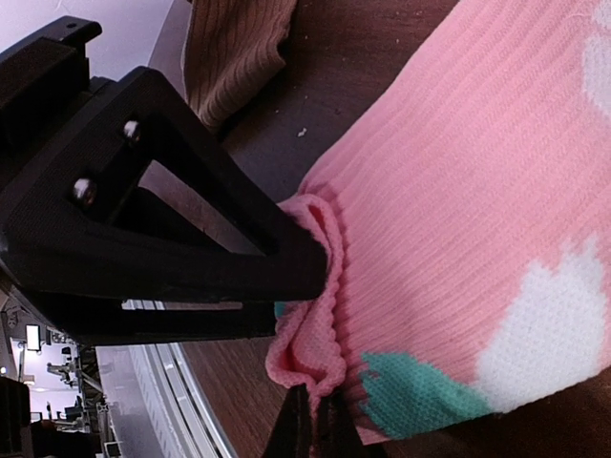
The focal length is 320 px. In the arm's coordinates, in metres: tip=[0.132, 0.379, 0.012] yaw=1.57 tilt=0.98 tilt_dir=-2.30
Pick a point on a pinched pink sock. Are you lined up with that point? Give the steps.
Pinched pink sock: at (456, 210)
Spot straight below the gripper: (320, 398)
Offset right in the picture ≈ 0.046 m
Offset up in the picture ≈ 0.052 m
Picture right, in the arm's axes = (cos(yaw), sin(yaw)) = (cos(1.57), sin(1.57)) = (0.001, 1.000)
Picture up, in the arm's axes = (-sin(yaw), cos(yaw)) = (-1.000, 0.001)
Move = offset right · picture right + offset up · picture up = 0.046 · (0.001, 1.000) + 0.052 · (-1.000, 0.001) = (-0.052, 0.046) m
New position = tip + move = (0.132, 0.379) + (-0.052, 0.046) = (0.080, 0.425) m
Length of the move = √((-0.052)² + 0.046²) = 0.069 m
Lined up (within 0.02 m)? 0.069 ≥ 0.02, so no
